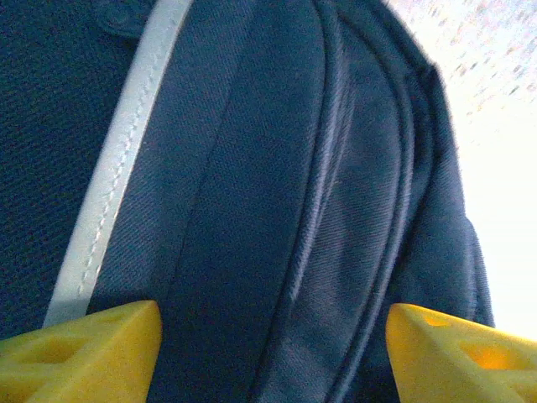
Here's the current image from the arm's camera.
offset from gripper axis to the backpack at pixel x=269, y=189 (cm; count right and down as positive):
-0.1, -3.2
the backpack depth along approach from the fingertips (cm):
2.1
